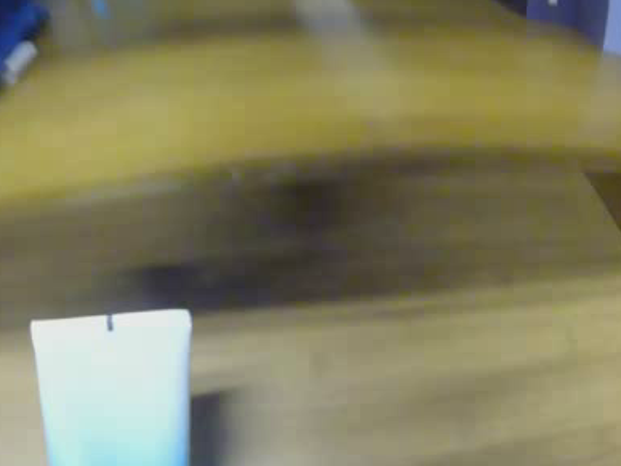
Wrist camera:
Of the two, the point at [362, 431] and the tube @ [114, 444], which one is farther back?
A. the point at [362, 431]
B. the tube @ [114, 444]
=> A
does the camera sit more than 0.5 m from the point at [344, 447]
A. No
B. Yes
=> A
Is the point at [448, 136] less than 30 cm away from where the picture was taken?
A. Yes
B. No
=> A
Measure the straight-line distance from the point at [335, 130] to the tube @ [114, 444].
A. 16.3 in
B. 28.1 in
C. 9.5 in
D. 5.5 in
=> D
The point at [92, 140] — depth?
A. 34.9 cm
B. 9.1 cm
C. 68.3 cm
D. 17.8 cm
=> D
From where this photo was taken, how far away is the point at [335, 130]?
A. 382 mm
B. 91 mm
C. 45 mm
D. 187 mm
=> D
